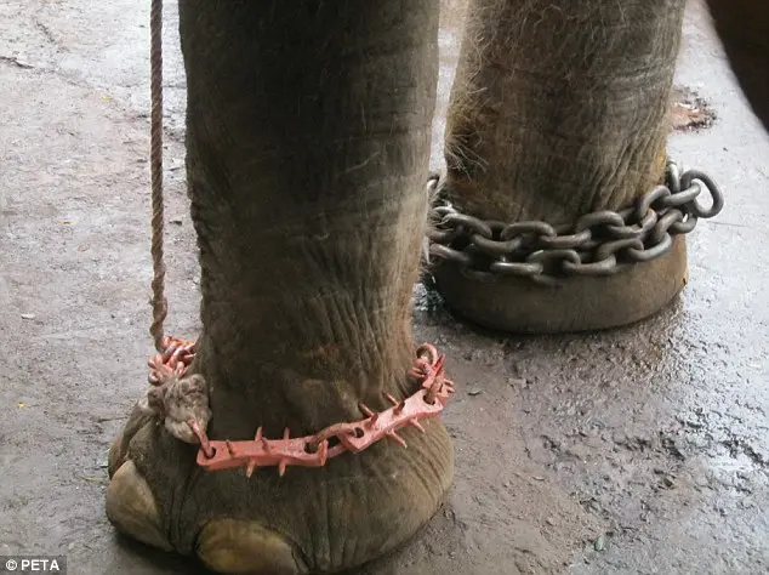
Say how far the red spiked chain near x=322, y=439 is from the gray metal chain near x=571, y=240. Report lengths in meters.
About 0.593m
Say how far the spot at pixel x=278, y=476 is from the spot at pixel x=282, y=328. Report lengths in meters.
About 0.189m
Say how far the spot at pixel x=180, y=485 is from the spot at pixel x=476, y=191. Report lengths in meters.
About 0.741m
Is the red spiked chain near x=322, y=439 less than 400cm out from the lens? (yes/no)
Yes
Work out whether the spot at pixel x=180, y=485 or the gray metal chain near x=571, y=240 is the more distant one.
The gray metal chain near x=571, y=240
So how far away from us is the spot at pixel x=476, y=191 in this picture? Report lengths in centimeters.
About 239.4cm
